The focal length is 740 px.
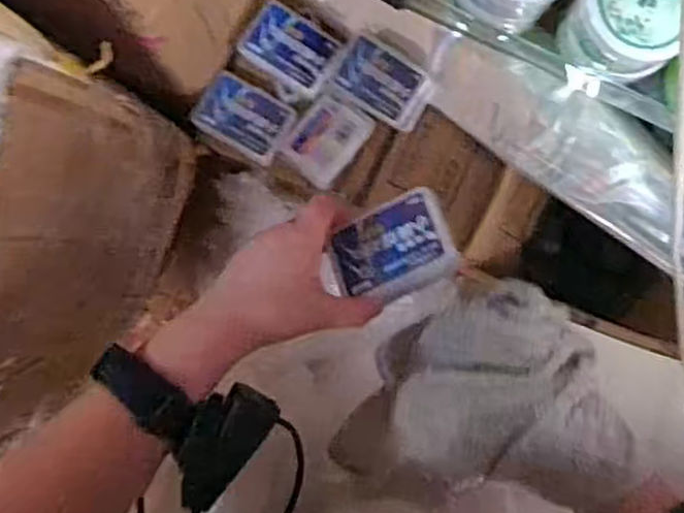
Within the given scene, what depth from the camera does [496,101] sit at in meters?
0.772

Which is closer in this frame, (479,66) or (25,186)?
(25,186)

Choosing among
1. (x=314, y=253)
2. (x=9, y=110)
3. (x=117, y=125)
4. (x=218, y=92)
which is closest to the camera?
(x=9, y=110)

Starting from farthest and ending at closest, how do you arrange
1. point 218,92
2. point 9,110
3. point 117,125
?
1. point 218,92
2. point 117,125
3. point 9,110

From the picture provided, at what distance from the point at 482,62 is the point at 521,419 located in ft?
1.429

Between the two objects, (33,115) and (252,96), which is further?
(252,96)

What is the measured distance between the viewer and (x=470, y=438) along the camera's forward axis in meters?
0.495

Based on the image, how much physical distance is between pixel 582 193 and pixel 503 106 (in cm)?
13.0

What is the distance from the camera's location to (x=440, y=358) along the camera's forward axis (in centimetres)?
52.1

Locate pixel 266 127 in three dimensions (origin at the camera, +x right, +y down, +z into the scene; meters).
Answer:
(-0.073, -0.129, 0.745)

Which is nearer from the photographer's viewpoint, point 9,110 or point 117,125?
point 9,110

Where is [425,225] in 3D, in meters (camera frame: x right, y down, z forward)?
(0.059, -0.022, 0.516)

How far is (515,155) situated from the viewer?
781 mm

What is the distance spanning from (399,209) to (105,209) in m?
0.220

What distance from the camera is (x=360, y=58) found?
71.6 centimetres

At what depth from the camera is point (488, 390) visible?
1.540 feet

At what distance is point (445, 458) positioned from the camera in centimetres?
51.1

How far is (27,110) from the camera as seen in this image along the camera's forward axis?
17.13 inches

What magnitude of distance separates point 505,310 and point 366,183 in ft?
1.126

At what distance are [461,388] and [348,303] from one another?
0.093 meters

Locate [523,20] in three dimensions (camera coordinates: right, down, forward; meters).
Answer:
(0.165, -0.215, 0.645)

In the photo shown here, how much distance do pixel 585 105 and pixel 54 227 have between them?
1.714ft

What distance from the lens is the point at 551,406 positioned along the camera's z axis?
43.7 cm
